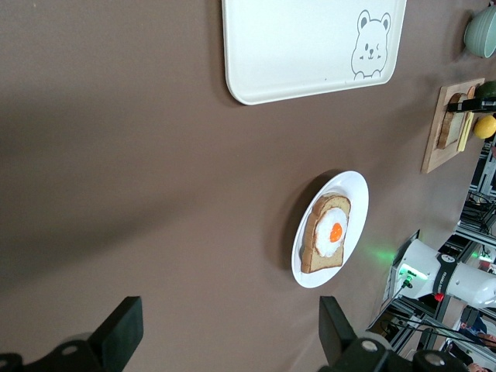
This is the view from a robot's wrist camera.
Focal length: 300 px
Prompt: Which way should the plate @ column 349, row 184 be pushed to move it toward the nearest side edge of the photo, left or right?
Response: Right.

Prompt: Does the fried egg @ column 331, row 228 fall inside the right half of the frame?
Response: Yes.

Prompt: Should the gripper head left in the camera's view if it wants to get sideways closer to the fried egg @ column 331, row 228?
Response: No.

